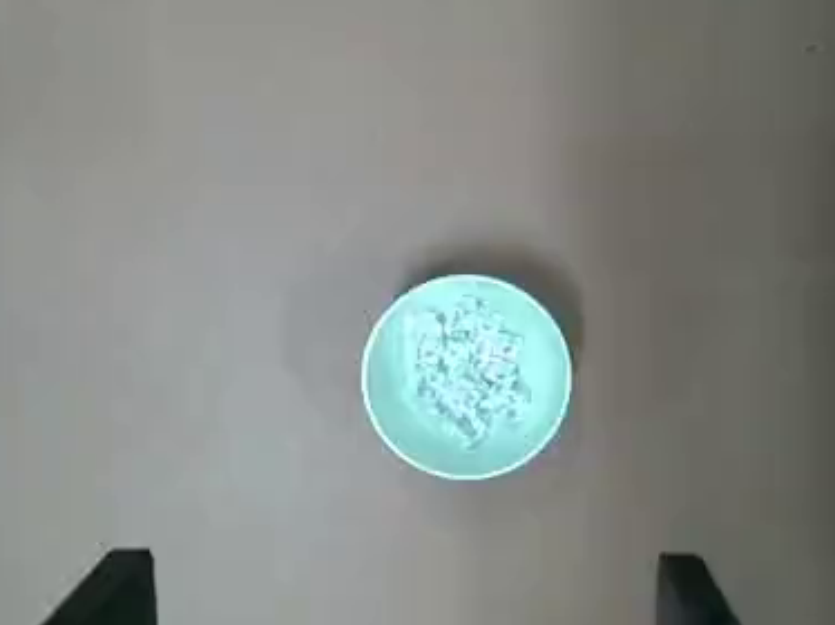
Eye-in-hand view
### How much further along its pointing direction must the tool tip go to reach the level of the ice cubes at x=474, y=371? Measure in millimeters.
Counting only the direction the gripper points, the ice cubes at x=474, y=371 is ahead of the jaw tips by 436mm.

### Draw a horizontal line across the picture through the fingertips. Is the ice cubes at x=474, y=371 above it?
Yes.

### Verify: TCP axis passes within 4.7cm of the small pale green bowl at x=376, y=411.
No.

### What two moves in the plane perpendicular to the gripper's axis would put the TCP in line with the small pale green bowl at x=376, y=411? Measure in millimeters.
The in-plane displacement from the gripper axis to the small pale green bowl at x=376, y=411 amounts to 52mm to the left and 83mm down.

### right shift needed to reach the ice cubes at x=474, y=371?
Yes.

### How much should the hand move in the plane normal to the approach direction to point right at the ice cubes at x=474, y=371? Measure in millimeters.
To center the ice cubes at x=474, y=371 on the tool axis, the gripper moves 13mm to the right and 63mm down.

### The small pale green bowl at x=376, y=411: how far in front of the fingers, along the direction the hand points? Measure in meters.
The along-axis distance from the fingertips to the small pale green bowl at x=376, y=411 works out to 0.405m.

